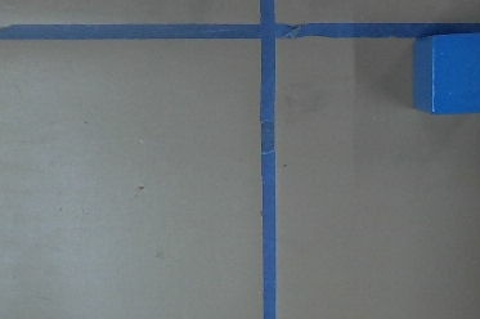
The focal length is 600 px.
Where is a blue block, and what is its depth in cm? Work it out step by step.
Location: (461, 68)
Edge pixels: (460, 34), (460, 112)
Apparent span = 112 − 34 = 78 px
Actual span ≈ 4.9 cm
Distance = focal length × actual span / apparent span = 600 × 4.9 / 78 = 37.7 cm
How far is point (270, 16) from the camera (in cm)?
41.3
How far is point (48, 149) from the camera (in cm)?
43.0
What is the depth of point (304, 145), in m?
0.438
